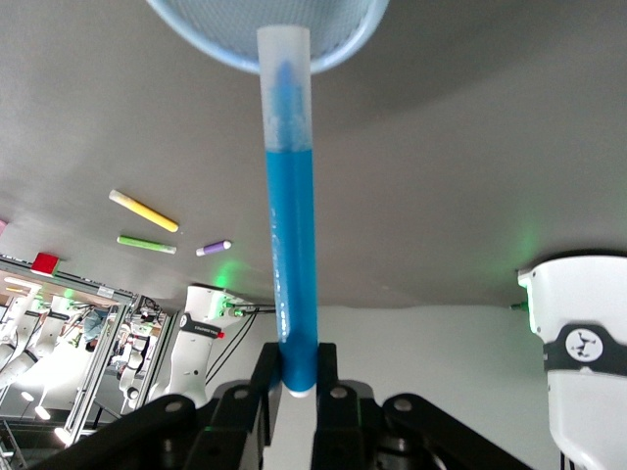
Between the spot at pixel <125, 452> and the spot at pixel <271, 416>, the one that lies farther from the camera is the spot at pixel <271, 416>.
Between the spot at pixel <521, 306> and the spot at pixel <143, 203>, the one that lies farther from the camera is the spot at pixel <521, 306>.
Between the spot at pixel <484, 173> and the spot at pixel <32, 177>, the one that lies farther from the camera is the spot at pixel <32, 177>.
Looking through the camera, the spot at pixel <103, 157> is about 490 millimeters away.
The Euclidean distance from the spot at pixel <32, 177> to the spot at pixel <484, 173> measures 666 millimeters.
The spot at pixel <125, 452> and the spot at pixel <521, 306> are 823 millimeters apart.
